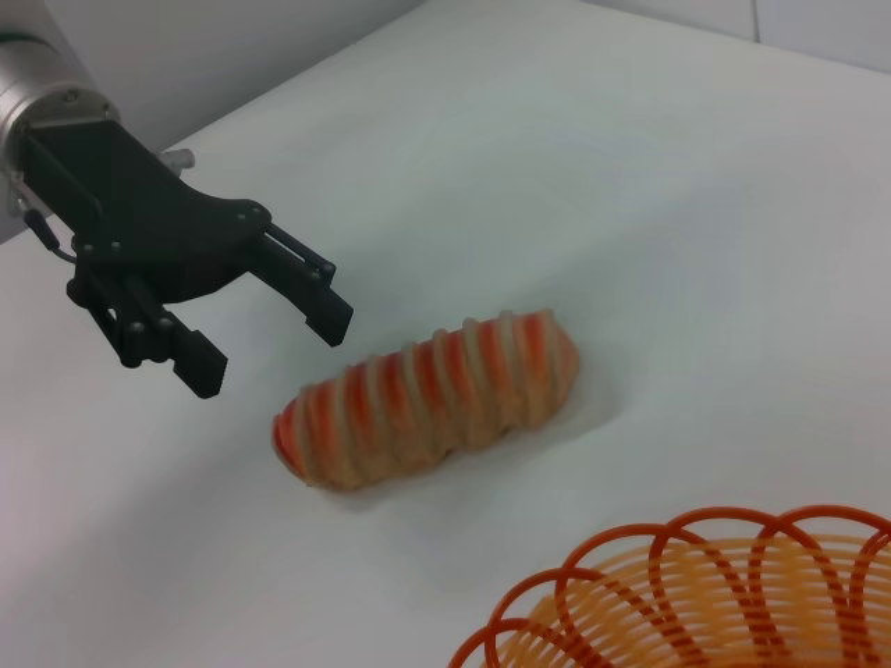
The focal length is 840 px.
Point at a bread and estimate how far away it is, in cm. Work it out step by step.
Position in the image: (432, 397)
Edges: (281, 459), (575, 345)
Size in the image = √((575 - 281)² + (459 - 345)²) = 315 px
True size ≈ 14.3 cm
Distance = focal length · true size / size in the image = 840 · 14.3 / 315 = 38.1 cm
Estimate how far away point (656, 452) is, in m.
0.35
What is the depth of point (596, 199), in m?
0.50
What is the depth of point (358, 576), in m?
0.35
